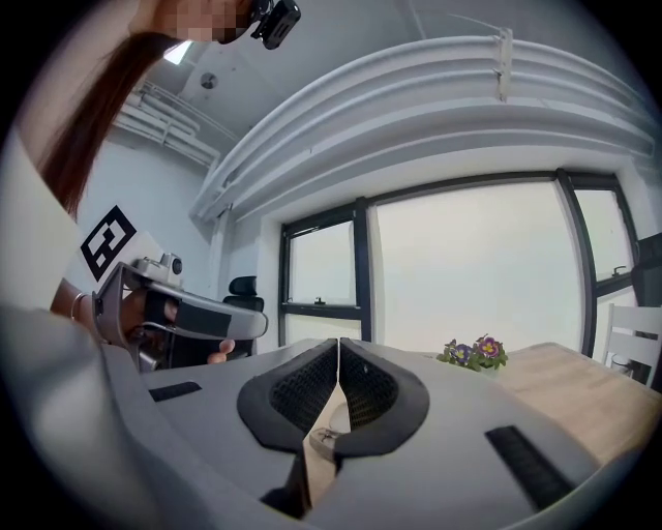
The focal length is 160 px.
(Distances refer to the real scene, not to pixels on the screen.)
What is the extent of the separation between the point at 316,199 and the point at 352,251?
20.32 inches

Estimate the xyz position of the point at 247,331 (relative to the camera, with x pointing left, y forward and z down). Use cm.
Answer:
(7.8, 12.0, 6.1)

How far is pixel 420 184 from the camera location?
992 mm

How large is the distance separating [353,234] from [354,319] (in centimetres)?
66.4

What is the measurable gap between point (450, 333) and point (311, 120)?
1.59 metres

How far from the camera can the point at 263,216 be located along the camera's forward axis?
4.752 feet

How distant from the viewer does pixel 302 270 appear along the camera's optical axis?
1.50 m

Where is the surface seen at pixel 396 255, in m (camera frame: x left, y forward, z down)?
(-0.437, 1.092, -0.058)

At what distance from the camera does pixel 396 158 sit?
822mm

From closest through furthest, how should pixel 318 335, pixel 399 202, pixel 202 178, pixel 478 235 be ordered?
pixel 478 235, pixel 399 202, pixel 318 335, pixel 202 178

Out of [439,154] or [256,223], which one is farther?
[256,223]

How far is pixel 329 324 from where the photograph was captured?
49.26 inches

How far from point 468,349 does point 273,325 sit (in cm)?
151.8

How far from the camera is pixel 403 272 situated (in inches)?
41.36

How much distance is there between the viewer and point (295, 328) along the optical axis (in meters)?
1.43

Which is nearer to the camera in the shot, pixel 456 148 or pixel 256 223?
pixel 456 148

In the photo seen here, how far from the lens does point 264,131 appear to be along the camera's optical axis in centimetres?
73.0
